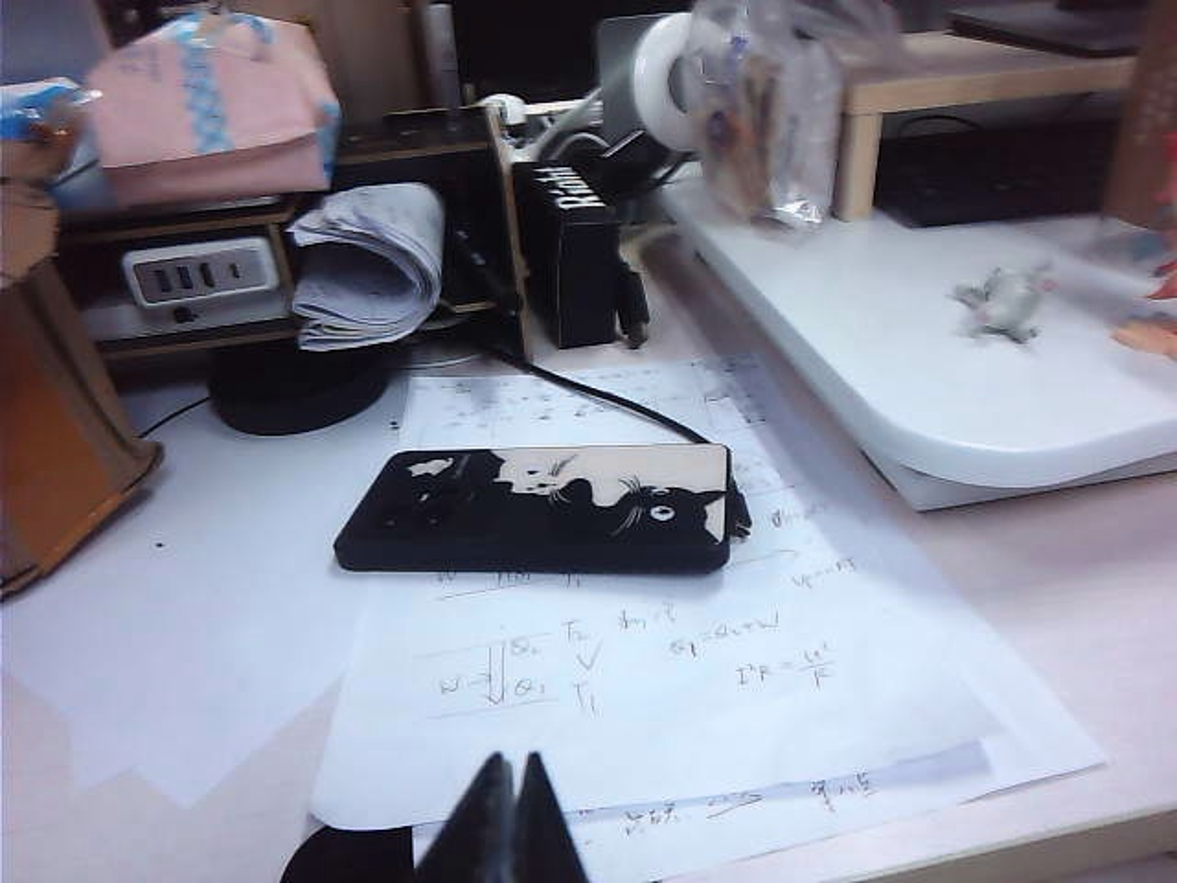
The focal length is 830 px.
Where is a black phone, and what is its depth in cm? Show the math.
Pixel: (543, 510)
Edges: (357, 508), (731, 508)
Size in the image = 731 - 357 = 374 px
Actual size ≈ 16.5 cm
Distance = focal length × actual size / size in the image = 830 × 16.5 / 374 = 36.6 cm
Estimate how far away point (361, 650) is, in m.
0.316
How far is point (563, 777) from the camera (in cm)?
26.4
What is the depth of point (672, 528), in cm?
33.7
